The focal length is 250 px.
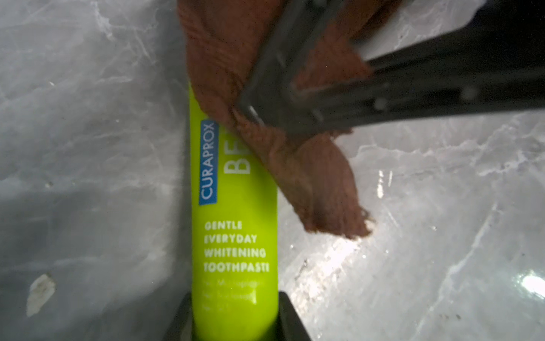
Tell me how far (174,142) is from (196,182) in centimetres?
2.8

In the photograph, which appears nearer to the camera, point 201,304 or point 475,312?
point 201,304

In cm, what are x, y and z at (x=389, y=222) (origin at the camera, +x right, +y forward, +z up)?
(5.3, 12.6, -2.2)

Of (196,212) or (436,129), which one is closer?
(196,212)

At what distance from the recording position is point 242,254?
84mm

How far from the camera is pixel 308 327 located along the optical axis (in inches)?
4.25

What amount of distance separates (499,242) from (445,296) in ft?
0.131

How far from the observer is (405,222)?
0.419 feet

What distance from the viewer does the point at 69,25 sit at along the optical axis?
10.5 centimetres

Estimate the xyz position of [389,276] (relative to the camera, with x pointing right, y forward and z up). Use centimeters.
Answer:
(5.0, 12.1, -4.3)

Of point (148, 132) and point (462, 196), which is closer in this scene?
point (148, 132)

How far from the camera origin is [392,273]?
0.121m

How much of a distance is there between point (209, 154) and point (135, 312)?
0.210 feet

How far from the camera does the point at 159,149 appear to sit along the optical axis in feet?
0.346

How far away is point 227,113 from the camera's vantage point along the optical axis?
75 mm

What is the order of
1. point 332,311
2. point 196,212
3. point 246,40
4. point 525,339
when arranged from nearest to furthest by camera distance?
1. point 246,40
2. point 196,212
3. point 332,311
4. point 525,339

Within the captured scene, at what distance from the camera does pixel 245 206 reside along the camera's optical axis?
0.086 m

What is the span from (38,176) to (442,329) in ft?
0.596

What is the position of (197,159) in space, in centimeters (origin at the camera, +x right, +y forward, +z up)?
(-2.8, 9.0, 0.4)

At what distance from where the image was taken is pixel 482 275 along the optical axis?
0.434 feet

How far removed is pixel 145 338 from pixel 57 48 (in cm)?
12.3

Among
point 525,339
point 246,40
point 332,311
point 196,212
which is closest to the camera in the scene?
point 246,40

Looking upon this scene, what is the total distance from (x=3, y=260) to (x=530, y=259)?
0.232 m
